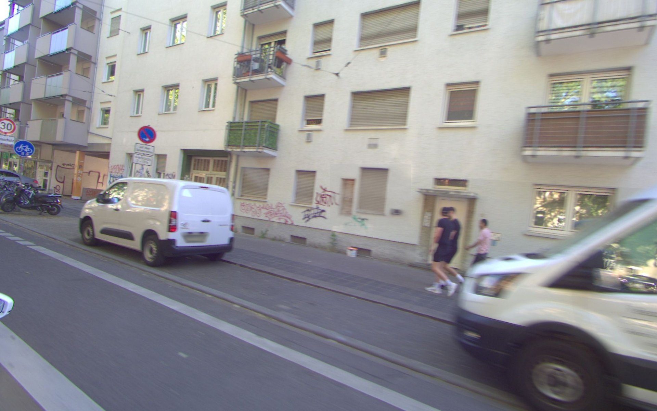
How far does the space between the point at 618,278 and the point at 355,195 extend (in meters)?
9.01

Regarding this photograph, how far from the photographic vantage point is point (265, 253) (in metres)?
10.0

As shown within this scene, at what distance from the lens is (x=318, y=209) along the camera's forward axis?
40.2 feet

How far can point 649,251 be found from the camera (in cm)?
277

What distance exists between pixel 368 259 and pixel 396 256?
2.93 ft

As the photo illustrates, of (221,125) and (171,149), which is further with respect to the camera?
(171,149)

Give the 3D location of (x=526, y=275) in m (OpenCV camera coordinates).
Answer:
(1.88, 0.56, 3.23)

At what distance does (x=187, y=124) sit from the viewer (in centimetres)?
1629

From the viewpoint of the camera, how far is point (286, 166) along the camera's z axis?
13.2 meters

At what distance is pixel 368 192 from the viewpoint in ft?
37.5

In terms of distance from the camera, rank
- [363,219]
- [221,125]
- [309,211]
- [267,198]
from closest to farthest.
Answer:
[363,219], [309,211], [267,198], [221,125]

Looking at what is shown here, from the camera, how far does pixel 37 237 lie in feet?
29.4

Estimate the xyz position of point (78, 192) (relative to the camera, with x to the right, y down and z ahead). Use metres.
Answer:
(-16.97, -1.40, 22.80)

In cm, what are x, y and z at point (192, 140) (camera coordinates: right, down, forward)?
(-651, -336, 1600)

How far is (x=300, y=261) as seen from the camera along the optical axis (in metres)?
9.22

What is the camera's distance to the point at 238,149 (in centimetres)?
1351

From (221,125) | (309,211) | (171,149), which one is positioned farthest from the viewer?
(171,149)

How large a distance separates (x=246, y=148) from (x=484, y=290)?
11272mm

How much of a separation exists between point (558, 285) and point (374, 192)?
27.4 ft

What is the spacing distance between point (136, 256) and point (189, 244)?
1851 mm

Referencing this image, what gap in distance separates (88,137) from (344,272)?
21934mm

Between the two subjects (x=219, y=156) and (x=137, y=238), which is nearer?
(x=137, y=238)

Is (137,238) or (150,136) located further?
(150,136)
